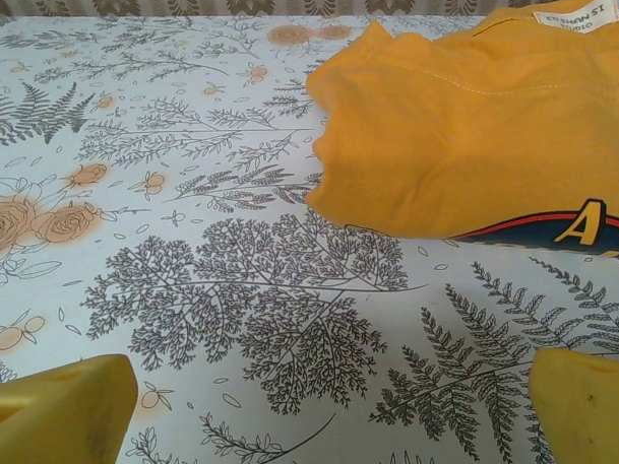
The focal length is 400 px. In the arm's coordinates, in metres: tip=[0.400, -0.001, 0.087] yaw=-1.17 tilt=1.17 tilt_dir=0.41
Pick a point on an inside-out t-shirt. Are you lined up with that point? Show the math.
Inside-out t-shirt: at (478, 129)
Going straight down, the gripper lands at: (338, 444)
Error right in the picture ≈ 0.067 m
Error up in the picture ≈ 0.110 m
Picture right, in the arm's axes = (cos(yaw), sin(yaw)) = (cos(-1.17), sin(-1.17)) = (0.390, -0.921)
Picture up, in the arm's axes = (-sin(yaw), cos(yaw)) = (0.921, 0.390)
Move = error right × picture right + error up × picture up = 0.067 × (0.390, -0.921) + 0.110 × (0.921, 0.390) = (0.127, -0.019) m
New position = tip + move = (0.400, -0.001) + (0.127, -0.019) = (0.527, -0.020) m
Distance to move = √(0.127² + (-0.019)²) = 0.128 m
Lined up (within 0.02 m)? 0.128 ≥ 0.02, so no
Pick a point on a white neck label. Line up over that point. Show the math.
White neck label: at (581, 14)
Going straight down, the gripper lands at: (338, 444)
Error right in the picture ≈ 0.135 m
Error up in the picture ≈ 0.181 m
Picture right, in the arm's axes = (cos(yaw), sin(yaw)) = (cos(-1.17), sin(-1.17)) = (0.390, -0.921)
Picture up, in the arm's axes = (-sin(yaw), cos(yaw)) = (0.921, 0.390)
Move = error right × picture right + error up × picture up = 0.135 × (0.390, -0.921) + 0.181 × (0.921, 0.390) = (0.219, -0.054) m
New position = tip + move = (0.400, -0.001) + (0.219, -0.054) = (0.619, -0.055) m
Distance to move = √(0.219² + (-0.054)²) = 0.226 m
Already lined up (within 0.02 m)? 0.226 ≥ 0.02, so no
